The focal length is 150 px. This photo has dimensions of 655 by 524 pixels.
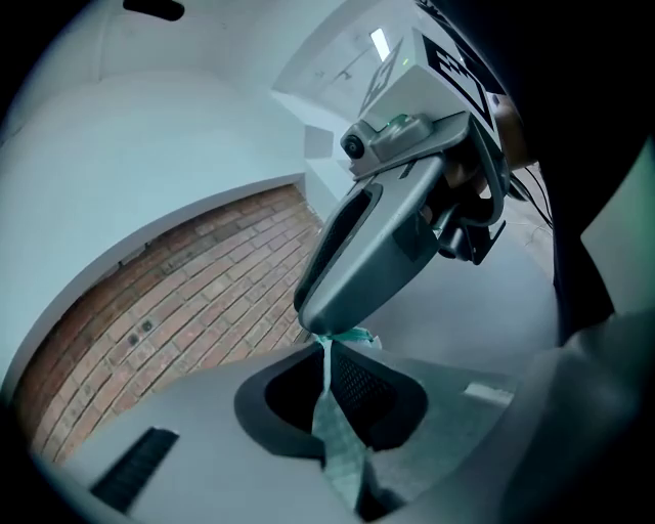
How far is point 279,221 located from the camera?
830 mm

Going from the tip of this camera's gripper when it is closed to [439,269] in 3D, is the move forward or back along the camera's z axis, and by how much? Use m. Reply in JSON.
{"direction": "forward", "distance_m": 0.320}

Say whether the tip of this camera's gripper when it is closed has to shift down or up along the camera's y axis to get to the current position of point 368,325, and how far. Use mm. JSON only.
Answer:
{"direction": "down", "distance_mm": 138}

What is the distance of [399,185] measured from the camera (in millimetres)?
77

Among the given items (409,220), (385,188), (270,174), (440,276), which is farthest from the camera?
(270,174)

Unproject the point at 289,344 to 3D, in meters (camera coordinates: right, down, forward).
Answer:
(-0.167, 0.348, 0.617)

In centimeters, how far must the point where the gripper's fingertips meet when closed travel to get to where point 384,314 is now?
39.2

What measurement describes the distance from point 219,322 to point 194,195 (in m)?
0.471

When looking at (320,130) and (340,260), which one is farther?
(320,130)

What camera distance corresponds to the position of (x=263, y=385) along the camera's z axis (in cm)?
4.4

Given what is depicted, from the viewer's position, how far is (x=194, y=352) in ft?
1.264

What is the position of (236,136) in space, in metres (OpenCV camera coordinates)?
(-0.500, -0.705, 0.639)

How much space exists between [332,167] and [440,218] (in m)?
1.212

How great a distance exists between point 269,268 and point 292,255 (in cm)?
15.4

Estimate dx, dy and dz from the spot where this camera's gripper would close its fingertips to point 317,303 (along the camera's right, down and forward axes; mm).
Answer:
(-13, -33, -31)

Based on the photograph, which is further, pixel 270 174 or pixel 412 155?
pixel 270 174

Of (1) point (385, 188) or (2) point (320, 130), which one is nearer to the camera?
(1) point (385, 188)

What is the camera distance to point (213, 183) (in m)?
0.494

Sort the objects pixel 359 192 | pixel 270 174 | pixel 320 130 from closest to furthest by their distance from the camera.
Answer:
pixel 359 192 < pixel 270 174 < pixel 320 130

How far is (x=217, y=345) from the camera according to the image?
0.443 metres

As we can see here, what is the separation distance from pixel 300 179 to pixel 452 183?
3.502 ft

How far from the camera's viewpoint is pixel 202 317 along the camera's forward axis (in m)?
0.444

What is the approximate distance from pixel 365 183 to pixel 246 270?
0.636m

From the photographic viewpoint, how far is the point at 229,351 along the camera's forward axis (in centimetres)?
46.2

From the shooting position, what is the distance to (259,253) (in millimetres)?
687

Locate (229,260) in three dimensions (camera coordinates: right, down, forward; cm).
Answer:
(-40.8, -1.5, 58.5)

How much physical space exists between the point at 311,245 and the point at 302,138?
2.193 ft
